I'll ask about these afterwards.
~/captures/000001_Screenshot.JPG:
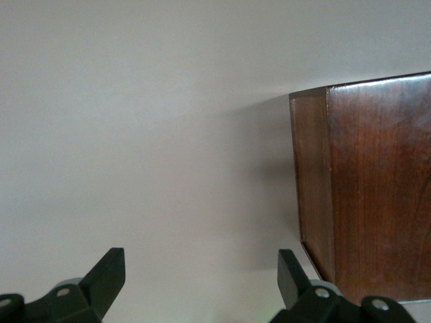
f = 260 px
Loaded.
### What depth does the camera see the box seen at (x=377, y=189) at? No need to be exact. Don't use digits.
thirty-seven centimetres

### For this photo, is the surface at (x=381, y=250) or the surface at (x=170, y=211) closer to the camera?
the surface at (x=381, y=250)

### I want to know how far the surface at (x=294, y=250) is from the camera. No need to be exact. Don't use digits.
sixty-two centimetres

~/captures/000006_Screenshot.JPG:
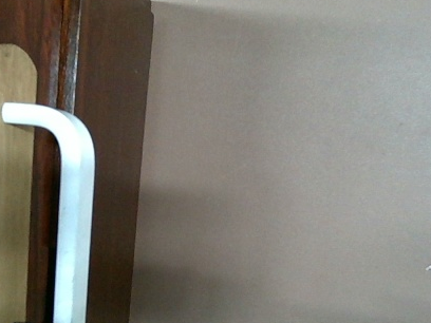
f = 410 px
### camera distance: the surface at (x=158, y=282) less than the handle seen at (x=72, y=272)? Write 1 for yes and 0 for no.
0

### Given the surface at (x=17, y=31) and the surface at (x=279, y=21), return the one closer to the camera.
the surface at (x=17, y=31)

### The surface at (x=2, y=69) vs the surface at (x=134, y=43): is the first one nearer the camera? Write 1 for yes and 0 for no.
1

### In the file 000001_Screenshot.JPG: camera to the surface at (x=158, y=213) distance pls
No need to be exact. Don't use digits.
sixty-two centimetres

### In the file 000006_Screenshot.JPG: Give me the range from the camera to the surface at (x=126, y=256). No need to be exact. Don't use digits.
twenty-seven centimetres

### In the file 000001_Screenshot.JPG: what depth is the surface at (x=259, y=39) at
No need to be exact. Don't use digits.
fifty-three centimetres

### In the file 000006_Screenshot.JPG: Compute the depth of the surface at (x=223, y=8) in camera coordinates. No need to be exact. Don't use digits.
twenty-eight centimetres

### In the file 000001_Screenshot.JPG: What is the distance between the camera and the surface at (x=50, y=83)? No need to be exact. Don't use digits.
fifty-six centimetres

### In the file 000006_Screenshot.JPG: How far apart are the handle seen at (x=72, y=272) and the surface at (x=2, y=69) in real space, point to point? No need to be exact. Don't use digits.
eight centimetres

